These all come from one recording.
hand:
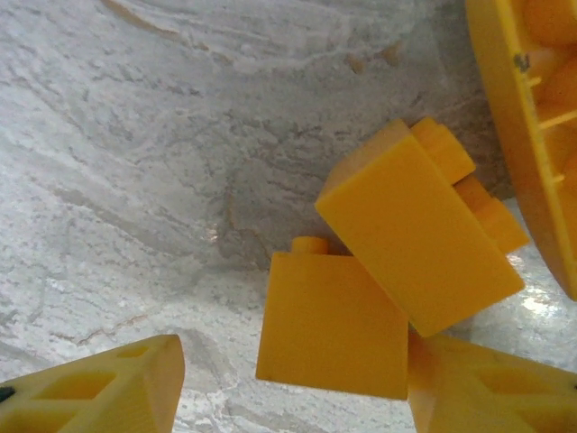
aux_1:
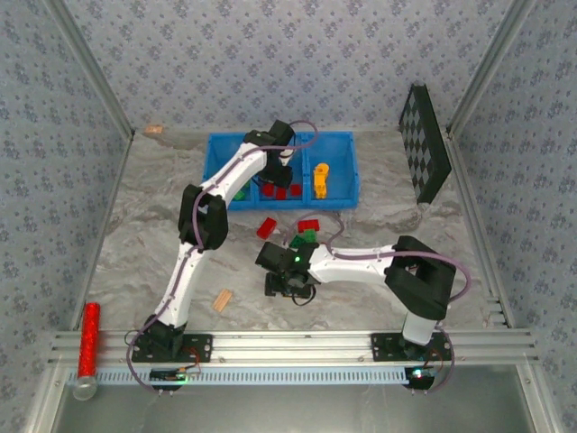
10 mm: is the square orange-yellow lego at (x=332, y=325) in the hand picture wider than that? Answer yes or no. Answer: Yes
